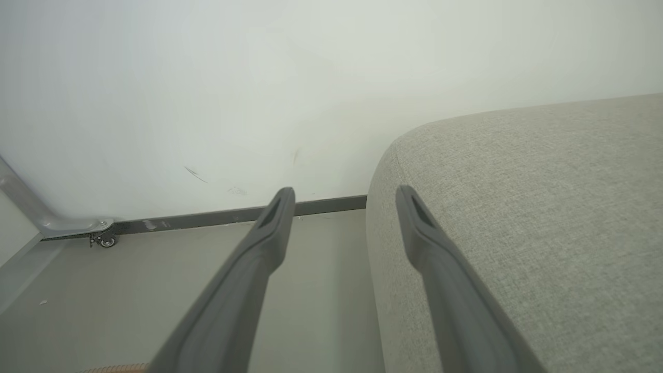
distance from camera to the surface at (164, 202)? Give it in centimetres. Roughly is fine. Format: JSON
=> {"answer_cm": 72}
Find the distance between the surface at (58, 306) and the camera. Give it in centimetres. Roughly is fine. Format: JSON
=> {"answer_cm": 60}
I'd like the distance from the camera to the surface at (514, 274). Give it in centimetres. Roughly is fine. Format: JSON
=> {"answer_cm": 16}
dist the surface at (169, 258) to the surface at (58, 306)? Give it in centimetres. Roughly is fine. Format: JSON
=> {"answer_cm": 27}
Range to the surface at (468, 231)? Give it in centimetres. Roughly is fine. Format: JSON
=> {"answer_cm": 19}
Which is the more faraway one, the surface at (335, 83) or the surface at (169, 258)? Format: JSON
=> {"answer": "surface at (169, 258)"}
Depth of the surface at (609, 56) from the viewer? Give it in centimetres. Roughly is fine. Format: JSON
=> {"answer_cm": 48}
